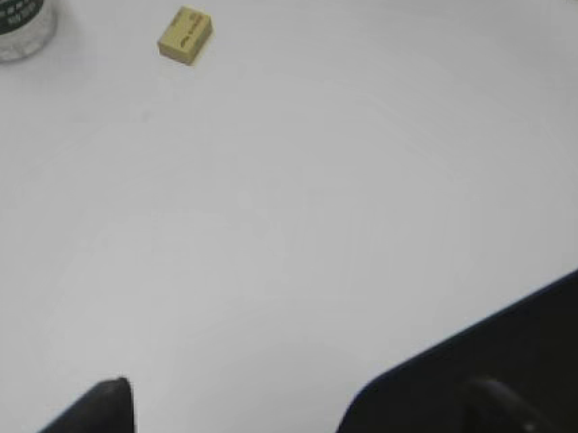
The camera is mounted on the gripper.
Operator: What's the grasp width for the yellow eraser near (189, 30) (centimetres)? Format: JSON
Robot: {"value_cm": 2.4}
